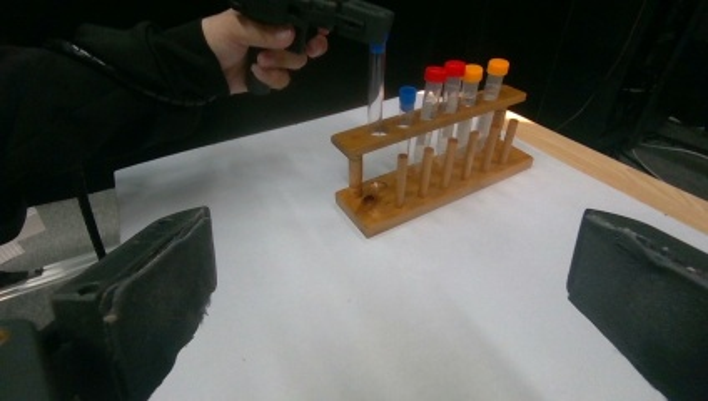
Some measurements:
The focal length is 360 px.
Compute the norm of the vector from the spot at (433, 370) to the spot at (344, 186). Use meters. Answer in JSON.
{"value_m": 0.229}
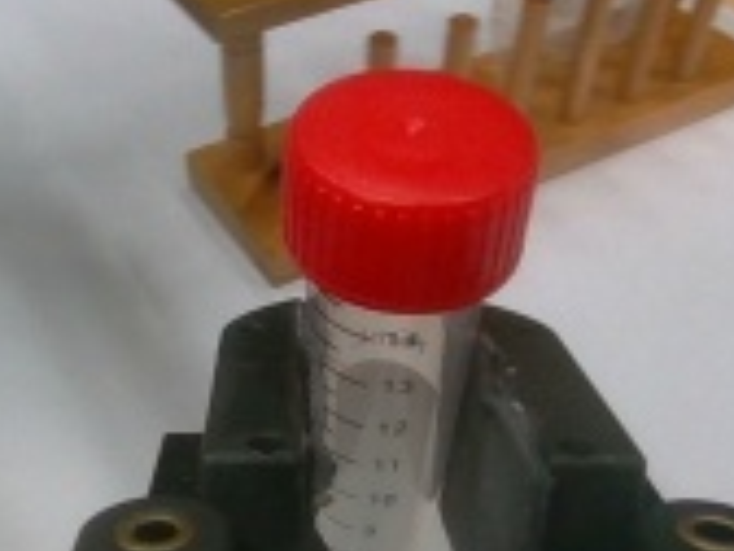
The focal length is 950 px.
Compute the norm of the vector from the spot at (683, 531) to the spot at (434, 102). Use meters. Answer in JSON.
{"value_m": 0.037}
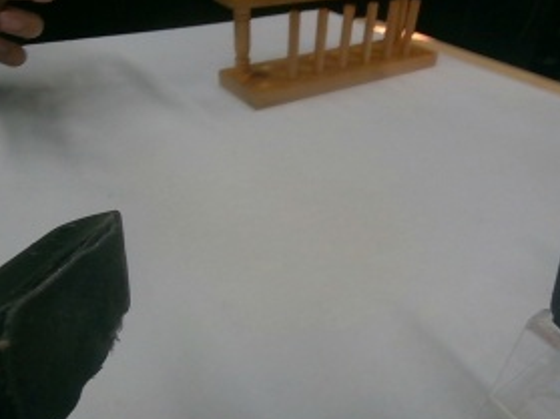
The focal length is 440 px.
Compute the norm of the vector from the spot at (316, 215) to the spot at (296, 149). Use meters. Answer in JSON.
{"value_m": 0.080}
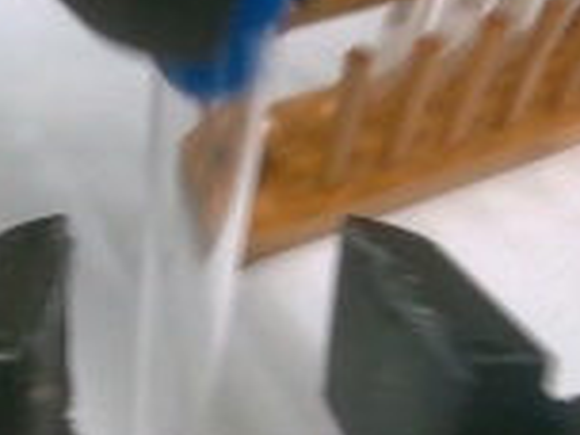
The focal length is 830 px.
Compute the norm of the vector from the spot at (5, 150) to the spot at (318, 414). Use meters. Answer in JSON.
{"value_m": 0.174}
